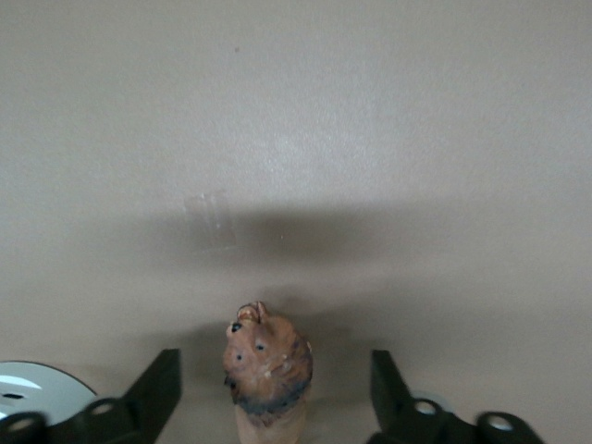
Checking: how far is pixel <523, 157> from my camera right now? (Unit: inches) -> 7.2 inches.
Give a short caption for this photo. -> Small animal figurine between gripper jaws
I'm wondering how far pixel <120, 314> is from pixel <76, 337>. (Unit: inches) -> 1.1 inches.
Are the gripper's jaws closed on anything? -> No, they look open
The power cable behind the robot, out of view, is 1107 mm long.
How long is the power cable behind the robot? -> 1107 mm
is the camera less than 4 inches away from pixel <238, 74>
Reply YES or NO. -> NO.
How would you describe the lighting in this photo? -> Dim, with soft shadows
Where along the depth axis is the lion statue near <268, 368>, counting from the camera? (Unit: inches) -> 4.8 inches.
